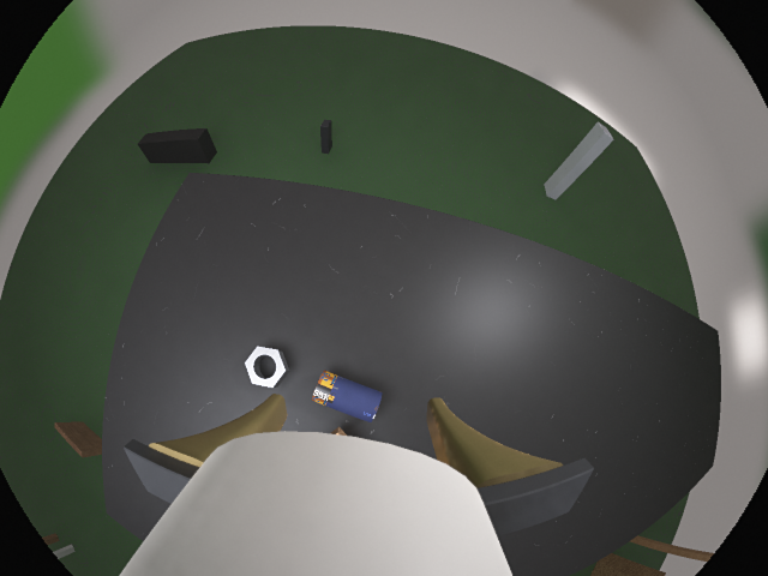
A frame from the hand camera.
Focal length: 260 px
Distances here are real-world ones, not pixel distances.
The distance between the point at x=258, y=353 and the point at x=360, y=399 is 111 mm.
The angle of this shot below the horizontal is 69 deg.
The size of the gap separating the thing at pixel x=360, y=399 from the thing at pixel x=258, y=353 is 35 mm.
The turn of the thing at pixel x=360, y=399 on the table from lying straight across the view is 20 deg.
